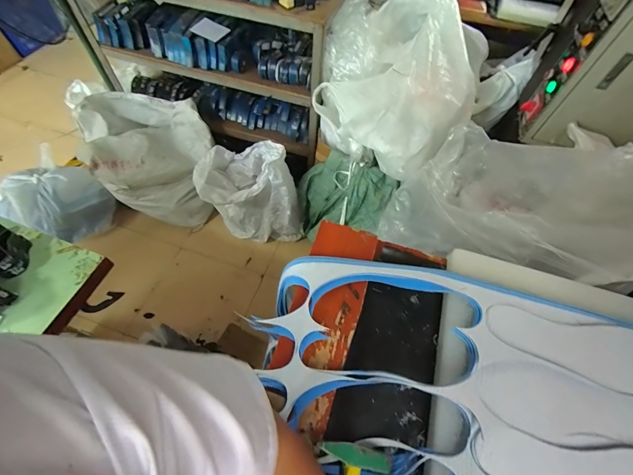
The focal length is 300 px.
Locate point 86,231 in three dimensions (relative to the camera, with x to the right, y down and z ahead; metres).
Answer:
(-1.095, -0.031, 1.435)

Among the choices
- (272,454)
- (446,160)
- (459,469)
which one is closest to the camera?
(272,454)

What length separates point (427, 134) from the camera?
37.87 inches

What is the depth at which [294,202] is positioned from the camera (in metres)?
1.44

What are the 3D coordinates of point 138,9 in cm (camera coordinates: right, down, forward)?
(-71.5, -91.4, 120.4)

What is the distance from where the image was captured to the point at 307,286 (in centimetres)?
49.7

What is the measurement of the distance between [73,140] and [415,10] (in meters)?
1.84

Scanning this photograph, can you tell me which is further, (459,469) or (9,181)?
(9,181)

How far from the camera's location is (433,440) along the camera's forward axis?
394 millimetres

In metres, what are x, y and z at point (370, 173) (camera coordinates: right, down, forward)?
(0.218, -0.258, 1.212)

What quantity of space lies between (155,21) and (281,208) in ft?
3.02

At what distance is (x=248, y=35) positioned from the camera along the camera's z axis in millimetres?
1279

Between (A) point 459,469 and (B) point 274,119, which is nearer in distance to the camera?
(A) point 459,469

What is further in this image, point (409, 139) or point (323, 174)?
point (323, 174)

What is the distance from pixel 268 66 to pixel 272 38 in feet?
0.61

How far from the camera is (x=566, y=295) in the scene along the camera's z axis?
0.51 m

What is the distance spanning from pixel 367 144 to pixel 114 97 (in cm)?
115.3

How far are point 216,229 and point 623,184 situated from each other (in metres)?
1.57

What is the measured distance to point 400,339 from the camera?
476mm

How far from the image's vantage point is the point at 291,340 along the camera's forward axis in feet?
1.49

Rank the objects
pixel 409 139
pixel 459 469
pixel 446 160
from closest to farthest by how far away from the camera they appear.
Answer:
1. pixel 459 469
2. pixel 446 160
3. pixel 409 139

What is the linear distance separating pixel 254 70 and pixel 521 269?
3.987 feet

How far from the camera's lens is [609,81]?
0.73 meters
